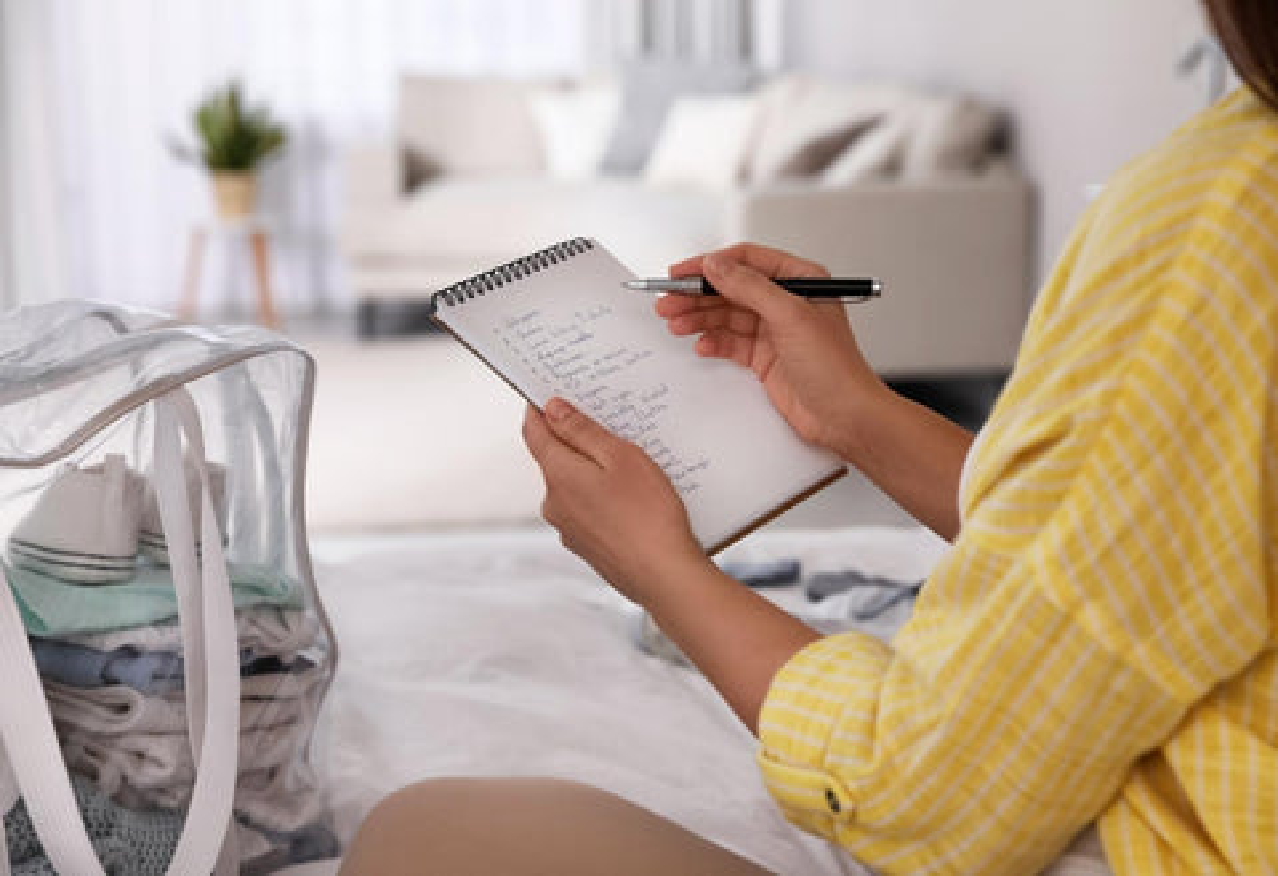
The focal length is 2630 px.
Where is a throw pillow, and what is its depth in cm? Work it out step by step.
Position in the image: (816, 126)
Edges: (752, 158), (893, 86)
Size in the image = sqrt((893 - 752)**2 + (158 - 86)**2) = 158 px
True size ~ 28.7 cm
Depth = focal length * true size / size in the image = 2630 * 28.7 / 158 = 477.7 cm
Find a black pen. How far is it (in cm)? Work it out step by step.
Position in the image: (786, 283)
Edges: (624, 283), (882, 288)
Size in the image = sqrt((882 - 624)**2 + (288 - 283)**2) = 258 px
True size ~ 15.0 cm
Depth = focal length * true size / size in the image = 2630 * 15.0 / 258 = 152.9 cm
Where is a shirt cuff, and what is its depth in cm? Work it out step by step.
Position in the image: (818, 728)
Edges: (800, 826), (845, 635)
Size in the image = sqrt((845 - 800)**2 + (826 - 635)**2) = 196 px
True size ~ 9.3 cm
Depth = focal length * true size / size in the image = 2630 * 9.3 / 196 = 124.8 cm
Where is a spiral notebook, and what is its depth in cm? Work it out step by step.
Position in the image: (635, 382)
Edges: (480, 275), (800, 499)
Size in the image = sqrt((800 - 480)**2 + (499 - 275)**2) = 391 px
True size ~ 21.9 cm
Depth = focal length * true size / size in the image = 2630 * 21.9 / 391 = 147.3 cm
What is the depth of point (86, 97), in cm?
625.2
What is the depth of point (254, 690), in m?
1.548
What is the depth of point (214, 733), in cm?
143.4
